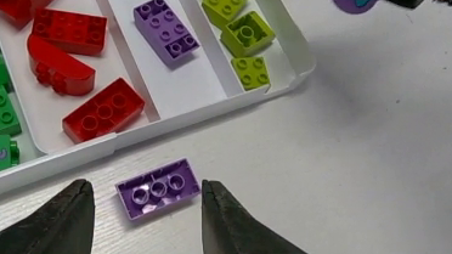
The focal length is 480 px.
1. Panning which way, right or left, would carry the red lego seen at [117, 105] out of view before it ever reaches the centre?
Right
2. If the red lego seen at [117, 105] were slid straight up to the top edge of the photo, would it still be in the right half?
No
